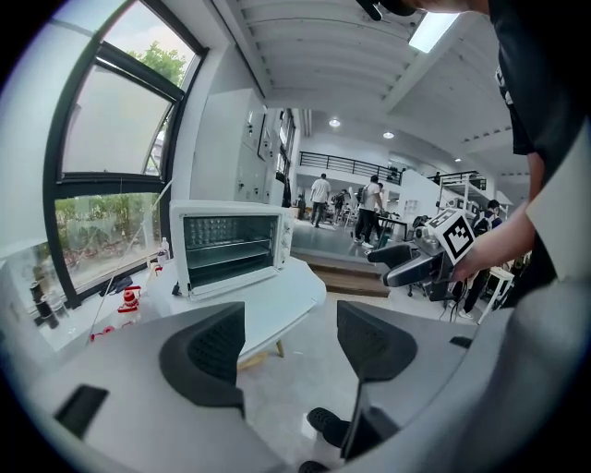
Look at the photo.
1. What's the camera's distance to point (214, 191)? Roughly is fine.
roughly 0.93m
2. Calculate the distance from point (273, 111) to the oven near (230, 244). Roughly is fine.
roughly 3.18m
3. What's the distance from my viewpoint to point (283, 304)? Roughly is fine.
roughly 0.41m
